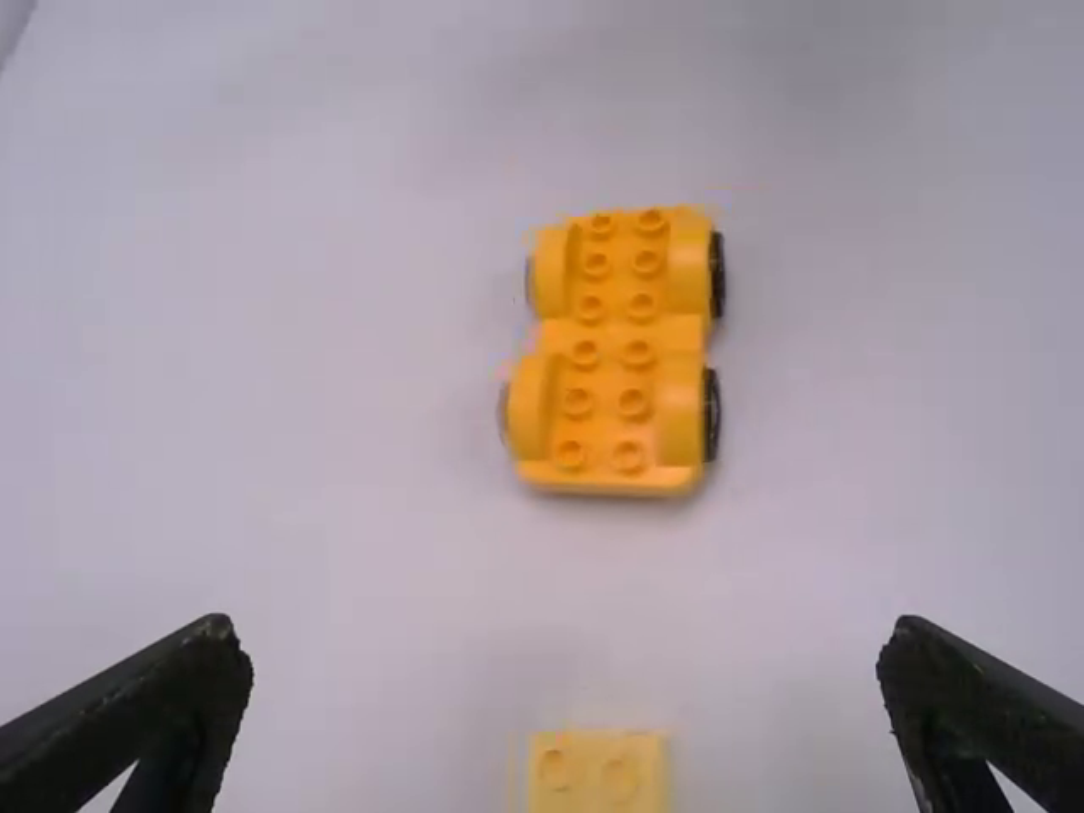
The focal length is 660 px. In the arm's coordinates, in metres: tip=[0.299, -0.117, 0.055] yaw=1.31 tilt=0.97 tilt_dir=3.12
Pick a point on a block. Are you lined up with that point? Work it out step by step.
Block: at (597, 774)
Going straight down, the gripper lands at: (678, 696)
Offset right in the picture ≈ -0.017 m
Offset up in the picture ≈ -0.018 m
Picture right, in the arm's axes = (cos(yaw), sin(yaw)) = (cos(1.31), sin(1.31)) = (0.258, 0.966)
Picture up, in the arm's axes = (-sin(yaw), cos(yaw)) = (-0.966, 0.258)
Move = offset right · picture right + offset up · picture up = -0.017 · (0.258, 0.966) + (-0.018) · (-0.966, 0.258) = (0.013, -0.021) m
New position = tip + move = (0.299, -0.117) + (0.013, -0.021) = (0.312, -0.138) m
Distance to move = √(0.013² + (-0.021)²) = 0.025 m
Lined up (within 0.02 m)? 0.025 ≥ 0.02, so no
